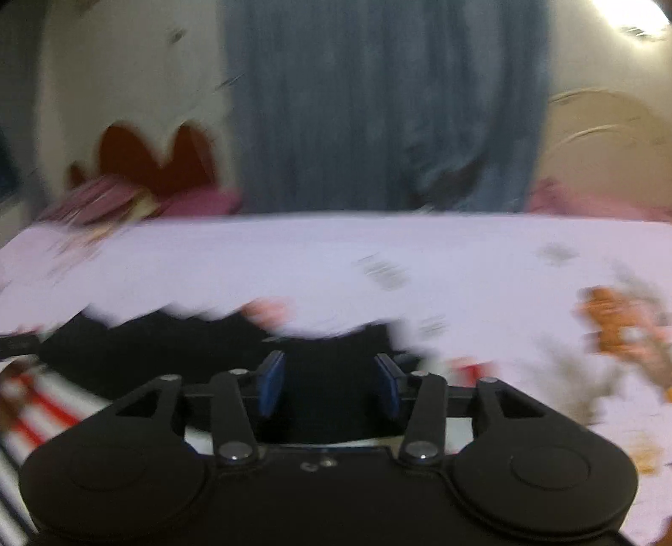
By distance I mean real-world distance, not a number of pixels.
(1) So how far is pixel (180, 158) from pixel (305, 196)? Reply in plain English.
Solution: Measured point to point, pixel (180, 158) and pixel (305, 196) are 719 mm apart.
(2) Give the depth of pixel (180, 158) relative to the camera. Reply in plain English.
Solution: The camera is separated from pixel (180, 158) by 1450 mm.
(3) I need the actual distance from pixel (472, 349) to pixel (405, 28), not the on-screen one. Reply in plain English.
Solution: The straight-line distance between pixel (472, 349) and pixel (405, 28) is 1315 mm.
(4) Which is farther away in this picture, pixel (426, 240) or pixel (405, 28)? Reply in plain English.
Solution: Of the two, pixel (426, 240) and pixel (405, 28), the farther is pixel (405, 28).
